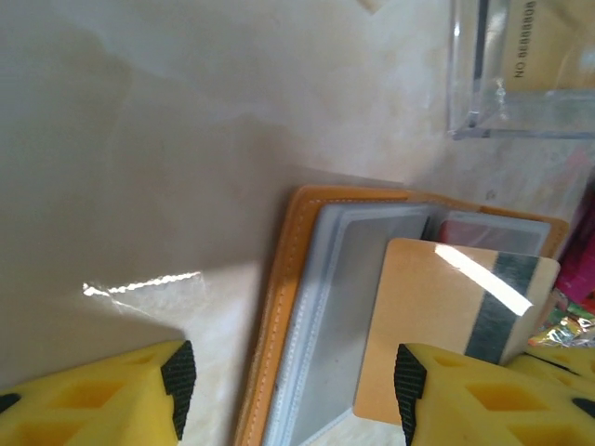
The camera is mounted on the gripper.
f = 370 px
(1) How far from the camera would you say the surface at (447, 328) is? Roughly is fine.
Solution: About 5 inches.
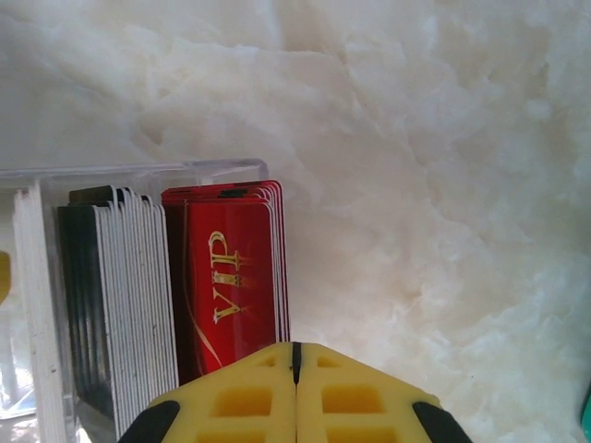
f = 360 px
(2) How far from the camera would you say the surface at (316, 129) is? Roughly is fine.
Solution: About 7 inches.
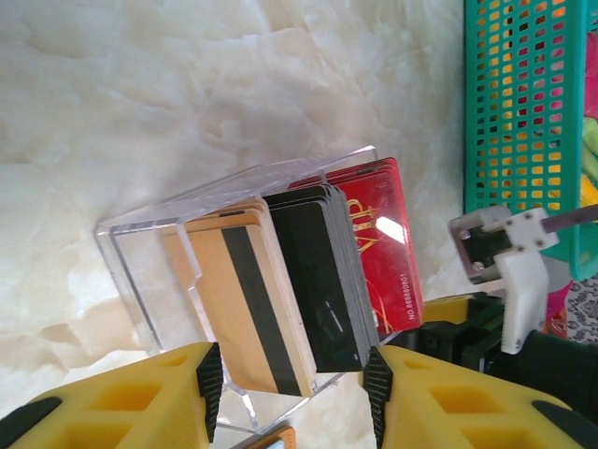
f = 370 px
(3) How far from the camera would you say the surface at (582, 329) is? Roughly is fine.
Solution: About 22 inches.
